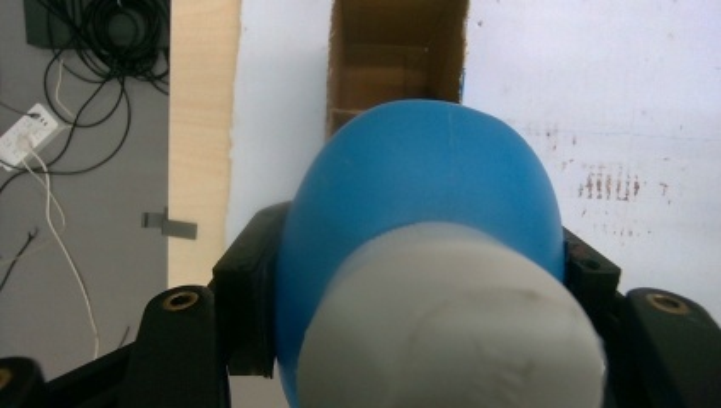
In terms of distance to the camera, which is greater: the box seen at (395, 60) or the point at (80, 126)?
point at (80, 126)
